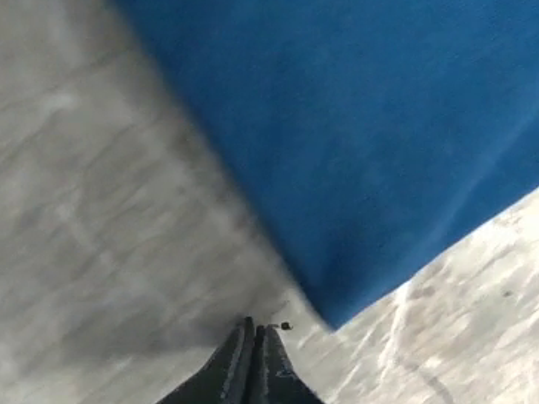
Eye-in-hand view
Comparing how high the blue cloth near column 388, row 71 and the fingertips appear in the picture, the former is higher.
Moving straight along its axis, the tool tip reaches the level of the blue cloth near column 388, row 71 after 0.8 inches.
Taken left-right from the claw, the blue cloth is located 1.1 inches to the right.
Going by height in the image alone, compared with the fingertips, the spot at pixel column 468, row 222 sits higher.
